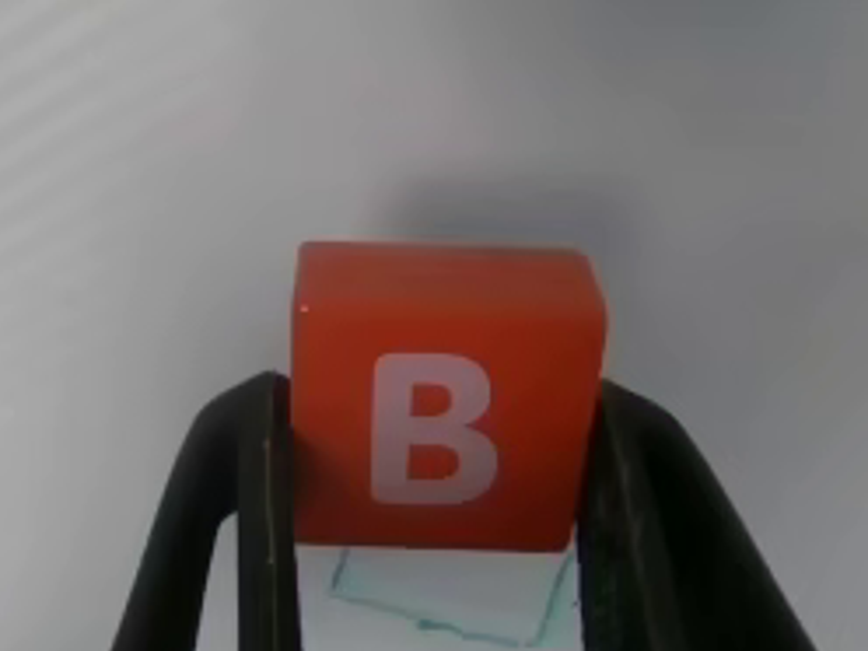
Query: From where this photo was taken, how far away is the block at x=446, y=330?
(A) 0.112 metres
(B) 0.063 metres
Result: (A)
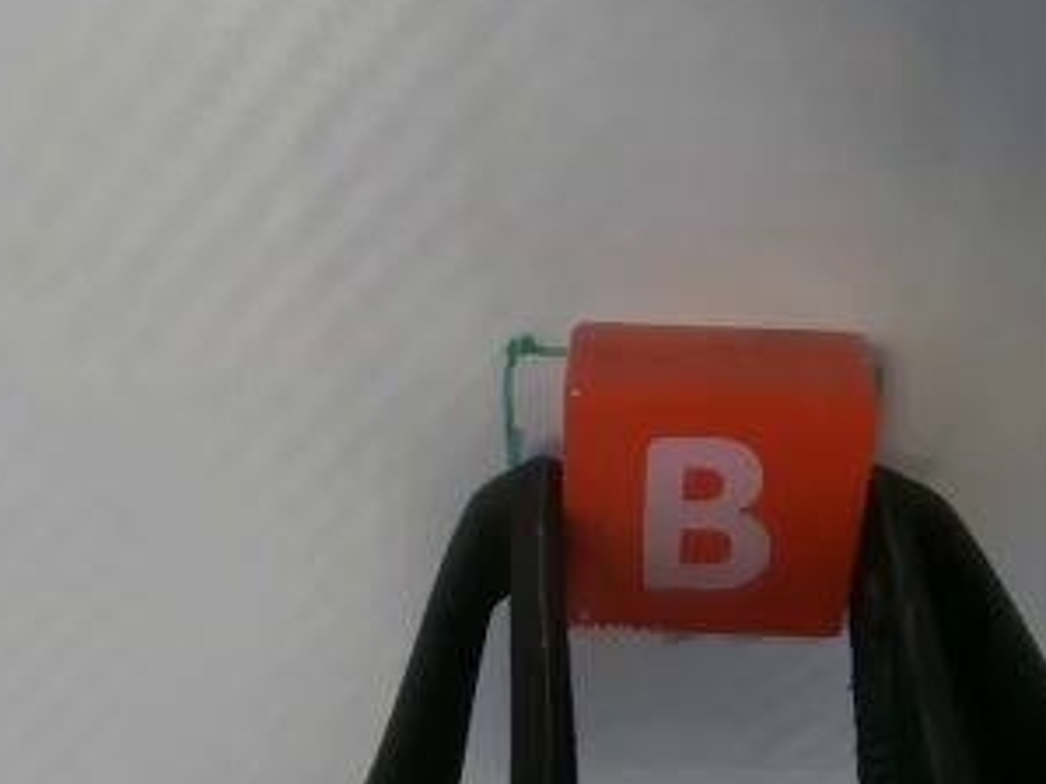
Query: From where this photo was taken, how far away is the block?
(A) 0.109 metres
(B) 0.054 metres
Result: (A)
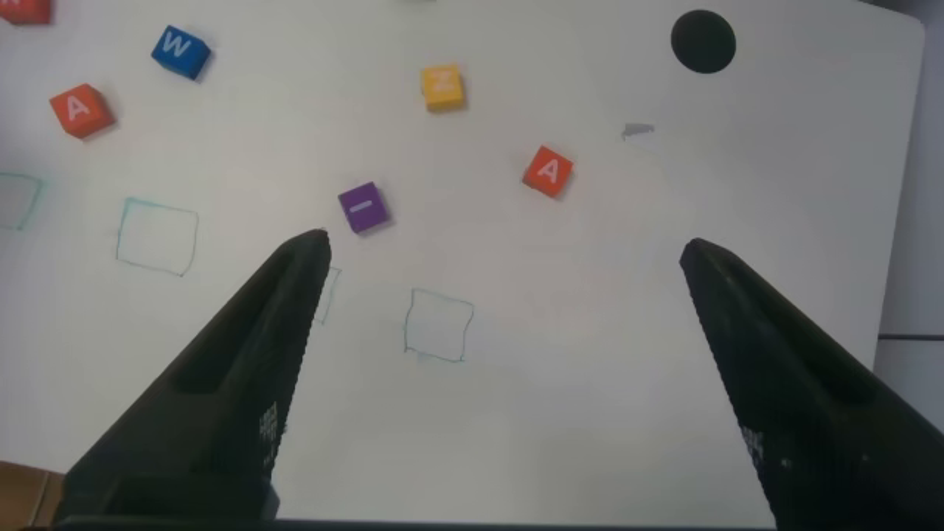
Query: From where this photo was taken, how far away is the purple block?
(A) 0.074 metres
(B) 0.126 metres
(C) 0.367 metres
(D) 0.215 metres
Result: (C)
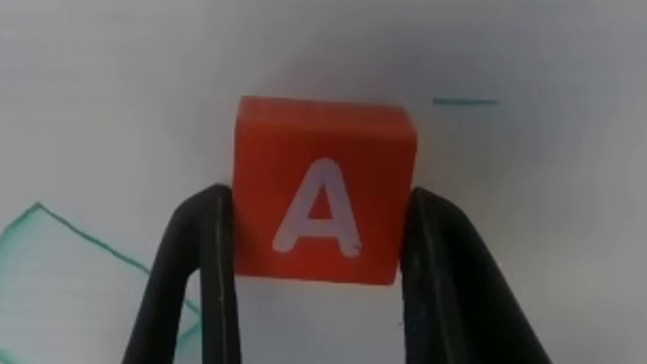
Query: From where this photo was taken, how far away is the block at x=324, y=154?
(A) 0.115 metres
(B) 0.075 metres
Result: (A)
